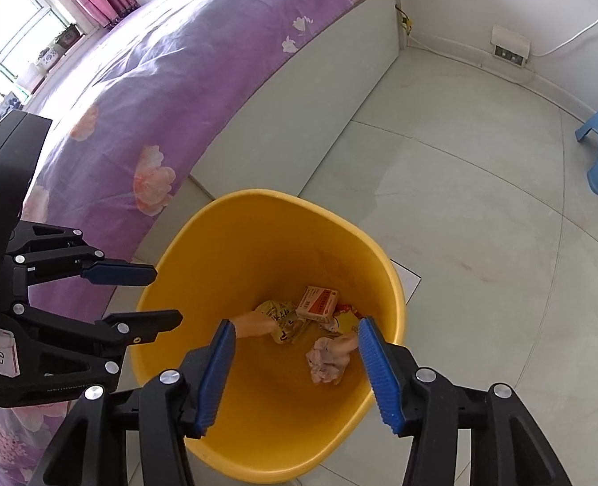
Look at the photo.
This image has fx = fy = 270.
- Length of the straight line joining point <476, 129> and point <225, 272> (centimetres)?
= 75
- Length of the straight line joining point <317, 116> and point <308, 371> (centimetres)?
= 52
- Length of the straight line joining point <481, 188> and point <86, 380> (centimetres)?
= 73
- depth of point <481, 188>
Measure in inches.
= 22
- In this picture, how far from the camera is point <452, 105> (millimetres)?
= 657
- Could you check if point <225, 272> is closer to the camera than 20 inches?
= Yep
